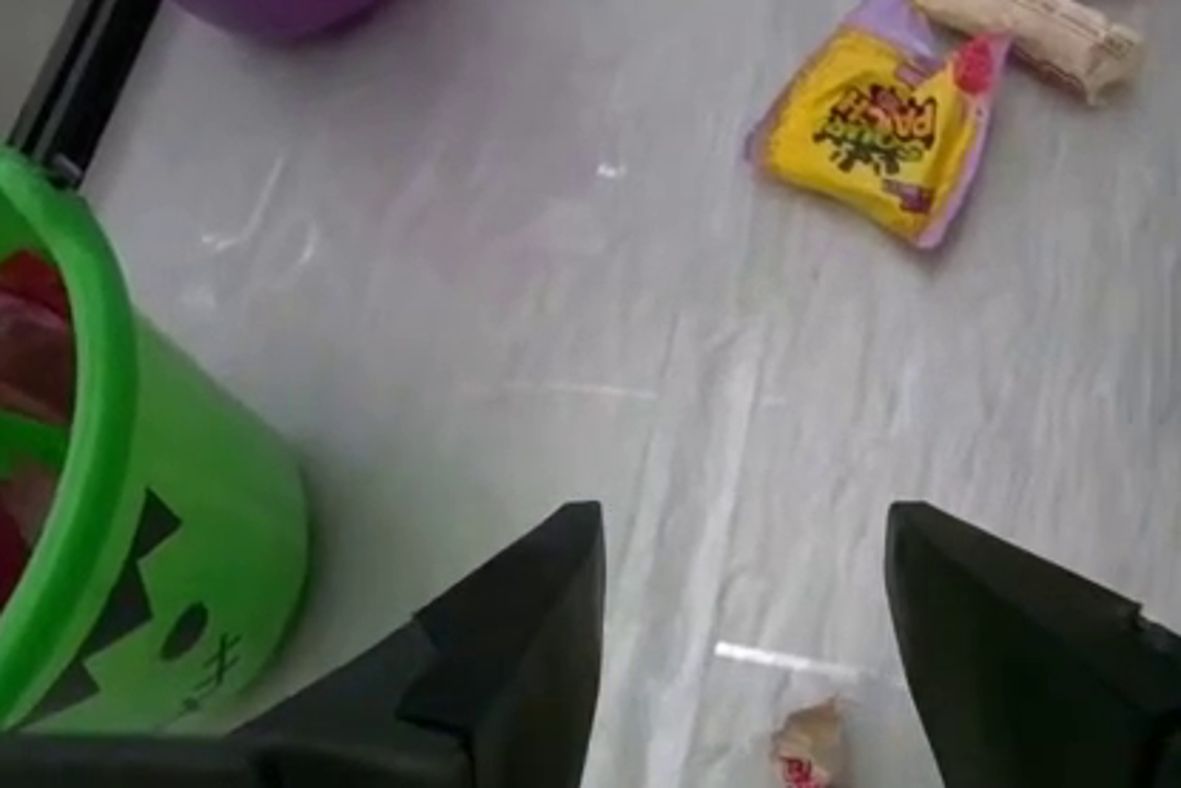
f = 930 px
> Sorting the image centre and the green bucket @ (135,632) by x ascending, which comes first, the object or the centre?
the object
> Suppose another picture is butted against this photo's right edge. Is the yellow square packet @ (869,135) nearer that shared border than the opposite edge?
yes
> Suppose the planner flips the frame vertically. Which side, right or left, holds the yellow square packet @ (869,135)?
right
